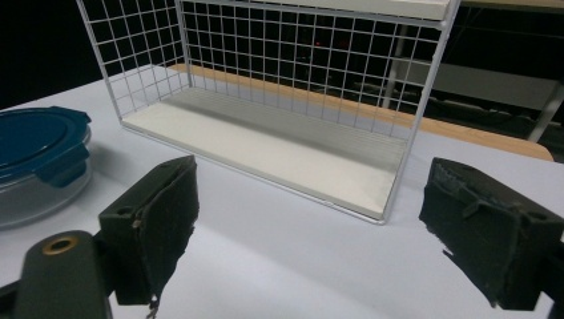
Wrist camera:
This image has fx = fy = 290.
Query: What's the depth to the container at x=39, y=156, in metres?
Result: 0.273 metres
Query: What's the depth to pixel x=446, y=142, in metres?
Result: 0.427 metres
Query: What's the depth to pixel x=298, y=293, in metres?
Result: 0.231 metres
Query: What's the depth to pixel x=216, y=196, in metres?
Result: 0.321 metres
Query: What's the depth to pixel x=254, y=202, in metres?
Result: 0.315 metres
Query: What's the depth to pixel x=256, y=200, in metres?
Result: 0.317 metres
